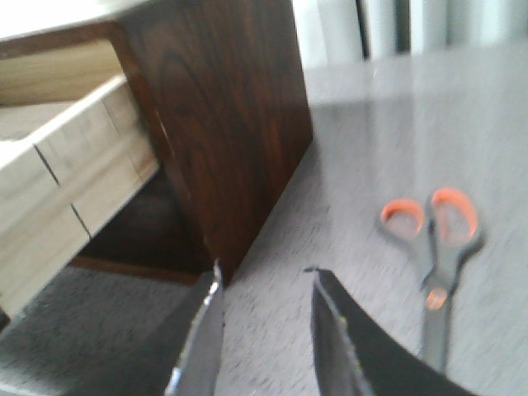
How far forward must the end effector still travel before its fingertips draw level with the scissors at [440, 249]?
6.3 in
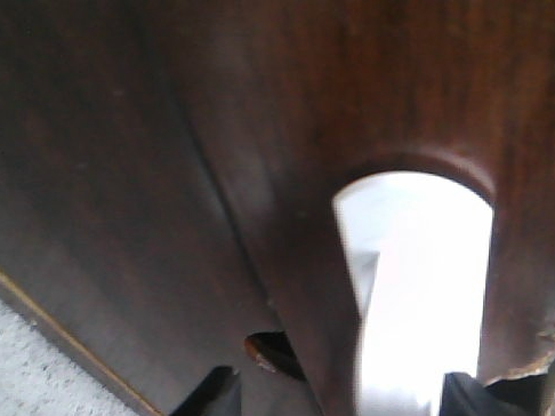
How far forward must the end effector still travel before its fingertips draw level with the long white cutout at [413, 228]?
0.4 in
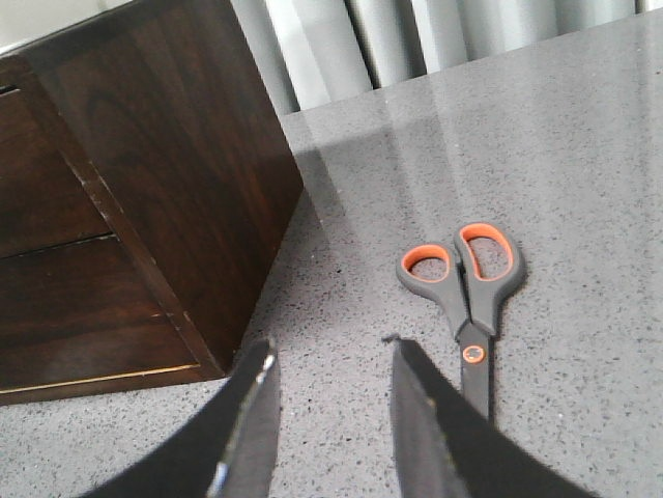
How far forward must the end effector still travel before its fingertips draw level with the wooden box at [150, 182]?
6.9 in
